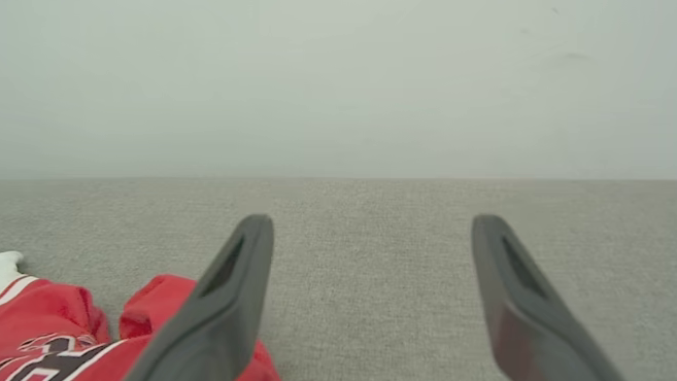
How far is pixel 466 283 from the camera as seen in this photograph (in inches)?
12.59

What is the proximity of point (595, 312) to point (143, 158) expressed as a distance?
1.938 ft

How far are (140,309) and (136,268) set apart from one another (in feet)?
0.401

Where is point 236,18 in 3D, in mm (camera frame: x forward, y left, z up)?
(581, 115, 196)

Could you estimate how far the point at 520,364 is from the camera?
3.14 inches

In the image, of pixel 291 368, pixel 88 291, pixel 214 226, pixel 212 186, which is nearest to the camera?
pixel 291 368

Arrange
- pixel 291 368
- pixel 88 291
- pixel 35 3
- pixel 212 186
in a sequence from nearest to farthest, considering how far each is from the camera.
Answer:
pixel 291 368 → pixel 88 291 → pixel 212 186 → pixel 35 3

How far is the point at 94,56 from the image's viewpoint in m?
0.633

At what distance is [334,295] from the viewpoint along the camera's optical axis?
32.1 cm

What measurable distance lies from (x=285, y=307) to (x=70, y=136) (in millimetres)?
524

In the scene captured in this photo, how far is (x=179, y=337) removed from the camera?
0.254ft

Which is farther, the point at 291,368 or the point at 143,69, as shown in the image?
the point at 143,69

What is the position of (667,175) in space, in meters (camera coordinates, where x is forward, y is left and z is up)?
(0.586, -0.400, 0.019)

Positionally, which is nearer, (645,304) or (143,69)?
(645,304)

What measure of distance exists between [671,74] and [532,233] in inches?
12.51

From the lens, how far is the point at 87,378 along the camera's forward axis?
0.558ft

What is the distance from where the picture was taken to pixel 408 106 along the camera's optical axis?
0.599 metres

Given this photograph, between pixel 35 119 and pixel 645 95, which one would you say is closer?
pixel 645 95

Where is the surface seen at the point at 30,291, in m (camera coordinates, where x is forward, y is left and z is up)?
(0.323, 0.194, -0.064)

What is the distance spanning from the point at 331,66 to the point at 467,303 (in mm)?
368

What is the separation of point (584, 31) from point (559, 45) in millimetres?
29

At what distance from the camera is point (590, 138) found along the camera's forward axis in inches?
22.86

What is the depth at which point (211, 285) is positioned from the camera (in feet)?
0.292
